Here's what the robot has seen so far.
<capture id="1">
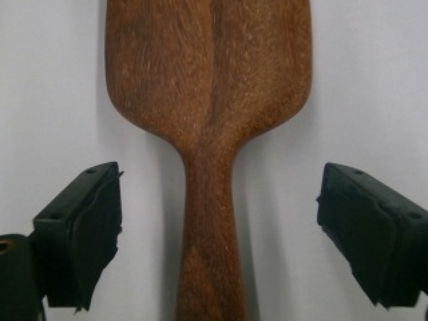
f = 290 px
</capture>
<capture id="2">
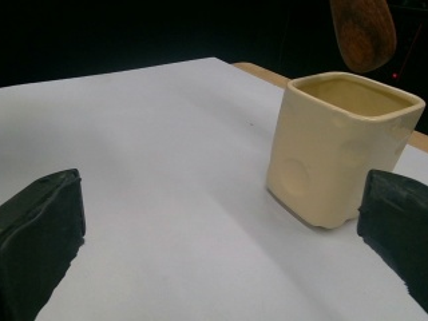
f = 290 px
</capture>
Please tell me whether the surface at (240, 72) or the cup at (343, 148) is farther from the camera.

the surface at (240, 72)

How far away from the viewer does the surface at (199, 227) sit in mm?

about 250 millimeters

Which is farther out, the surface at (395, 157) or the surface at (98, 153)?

the surface at (98, 153)

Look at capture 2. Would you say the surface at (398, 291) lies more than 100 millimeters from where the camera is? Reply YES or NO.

YES

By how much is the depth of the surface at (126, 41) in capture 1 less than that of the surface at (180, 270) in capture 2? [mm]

106 millimeters

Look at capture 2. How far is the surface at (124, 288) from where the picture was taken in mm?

about 199 millimeters

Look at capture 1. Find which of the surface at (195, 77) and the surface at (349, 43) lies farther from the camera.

the surface at (349, 43)

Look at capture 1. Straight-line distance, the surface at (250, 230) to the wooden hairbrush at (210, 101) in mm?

about 61 millimeters

